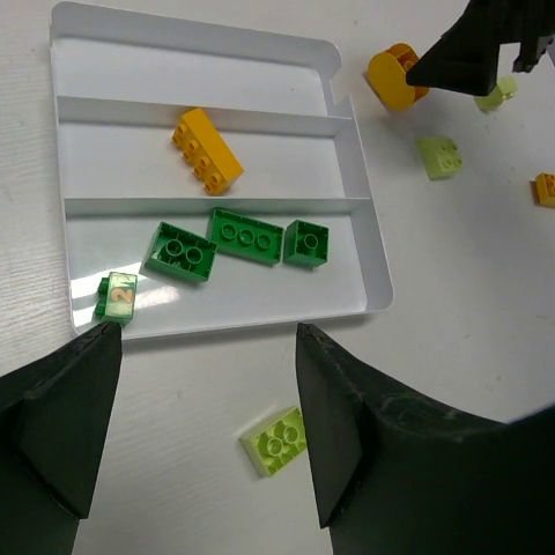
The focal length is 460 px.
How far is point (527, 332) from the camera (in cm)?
48.2
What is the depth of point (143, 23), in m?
0.380
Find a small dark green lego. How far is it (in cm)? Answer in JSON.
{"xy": [239, 236], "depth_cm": 37.3}
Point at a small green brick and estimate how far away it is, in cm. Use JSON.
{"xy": [275, 439], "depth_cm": 34.1}
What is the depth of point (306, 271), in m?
0.401
